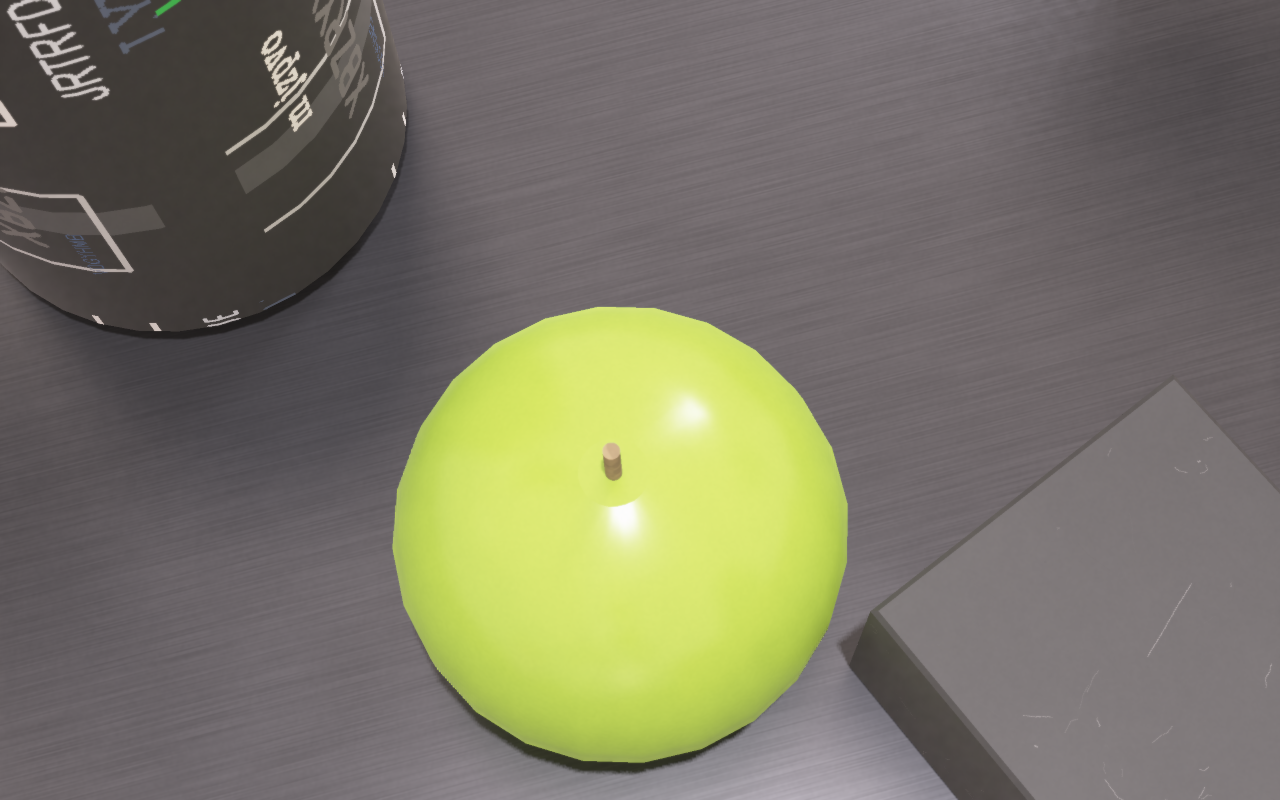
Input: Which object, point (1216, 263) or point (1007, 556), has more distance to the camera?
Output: point (1216, 263)
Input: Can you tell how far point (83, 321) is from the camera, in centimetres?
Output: 36.2 centimeters
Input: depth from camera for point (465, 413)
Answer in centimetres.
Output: 29.4 centimeters
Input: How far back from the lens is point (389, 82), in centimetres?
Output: 34.7 centimeters
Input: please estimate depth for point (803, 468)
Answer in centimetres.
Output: 29.3 centimeters
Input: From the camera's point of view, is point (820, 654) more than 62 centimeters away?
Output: no
